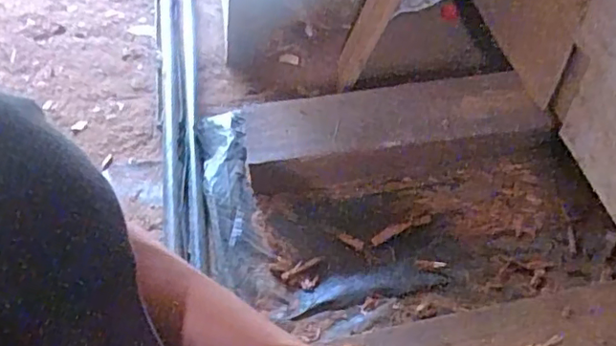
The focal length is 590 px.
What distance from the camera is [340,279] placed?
0.69 m

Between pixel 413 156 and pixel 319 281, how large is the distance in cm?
20.5

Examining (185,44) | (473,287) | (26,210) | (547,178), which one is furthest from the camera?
(185,44)

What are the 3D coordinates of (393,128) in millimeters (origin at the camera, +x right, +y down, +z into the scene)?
(111, -58, 758)

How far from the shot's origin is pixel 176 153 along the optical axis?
85.7 cm

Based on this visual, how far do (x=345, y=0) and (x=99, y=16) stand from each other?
0.51 m

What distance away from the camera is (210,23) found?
1.12 meters

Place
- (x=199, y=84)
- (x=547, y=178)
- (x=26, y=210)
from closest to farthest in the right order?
(x=26, y=210) → (x=547, y=178) → (x=199, y=84)

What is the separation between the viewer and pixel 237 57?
1045 millimetres

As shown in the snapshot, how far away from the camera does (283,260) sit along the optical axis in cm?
71.2

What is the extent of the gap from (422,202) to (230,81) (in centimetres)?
42.5

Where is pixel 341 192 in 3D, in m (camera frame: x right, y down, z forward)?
(0.043, 0.025, 0.753)

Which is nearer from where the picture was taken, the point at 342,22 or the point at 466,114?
the point at 466,114

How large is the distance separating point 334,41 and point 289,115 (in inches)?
11.40

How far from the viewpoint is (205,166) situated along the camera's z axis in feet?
2.67

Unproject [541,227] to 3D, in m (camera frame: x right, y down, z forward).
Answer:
(0.286, 0.067, 0.708)

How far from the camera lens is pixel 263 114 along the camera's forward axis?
790 mm

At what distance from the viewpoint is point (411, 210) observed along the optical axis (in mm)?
737

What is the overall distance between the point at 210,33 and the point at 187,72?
0.345 ft

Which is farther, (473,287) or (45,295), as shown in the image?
(473,287)

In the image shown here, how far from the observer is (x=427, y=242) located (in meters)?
0.70

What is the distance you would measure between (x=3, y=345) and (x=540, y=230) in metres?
0.58

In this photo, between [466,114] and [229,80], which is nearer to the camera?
[466,114]
